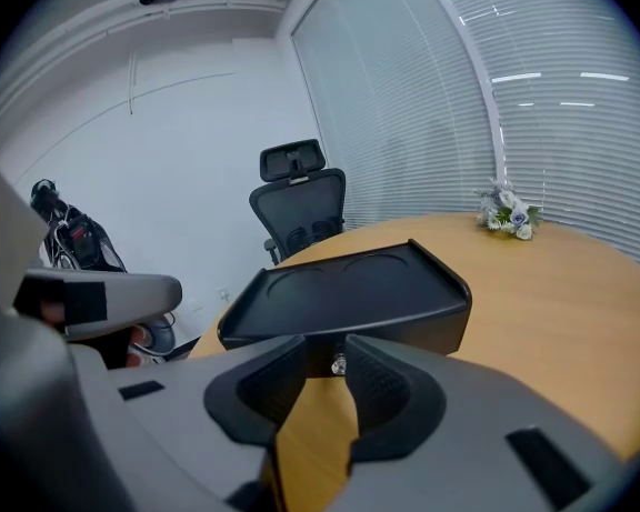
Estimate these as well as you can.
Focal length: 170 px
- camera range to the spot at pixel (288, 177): 73cm
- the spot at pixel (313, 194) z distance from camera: 81cm
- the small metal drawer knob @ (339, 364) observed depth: 13cm
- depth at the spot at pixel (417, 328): 11cm
